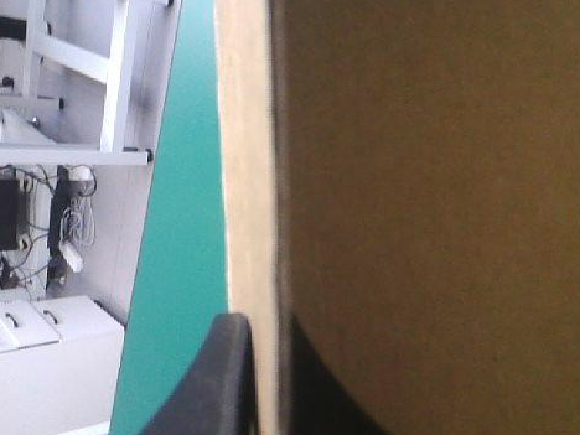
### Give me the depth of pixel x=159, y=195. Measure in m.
0.548 m

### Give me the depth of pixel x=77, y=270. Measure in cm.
252.4 cm

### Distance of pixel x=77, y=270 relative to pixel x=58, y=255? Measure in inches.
4.1 in

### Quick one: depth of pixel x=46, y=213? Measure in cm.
243.8 cm

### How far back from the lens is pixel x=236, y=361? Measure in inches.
3.8 in

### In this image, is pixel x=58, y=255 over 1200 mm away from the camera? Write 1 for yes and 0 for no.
1

